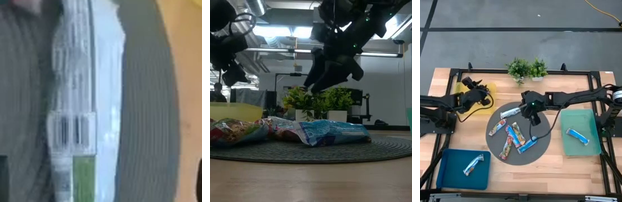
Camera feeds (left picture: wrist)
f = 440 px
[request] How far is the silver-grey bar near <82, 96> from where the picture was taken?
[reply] ~7.8 inches
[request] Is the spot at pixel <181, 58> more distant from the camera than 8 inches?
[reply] Yes
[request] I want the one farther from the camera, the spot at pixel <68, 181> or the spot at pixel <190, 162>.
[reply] The spot at pixel <190, 162>
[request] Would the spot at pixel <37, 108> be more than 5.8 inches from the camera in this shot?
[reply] Yes
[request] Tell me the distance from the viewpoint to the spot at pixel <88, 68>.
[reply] ~7.9 inches
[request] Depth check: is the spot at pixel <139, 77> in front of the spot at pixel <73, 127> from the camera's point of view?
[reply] No
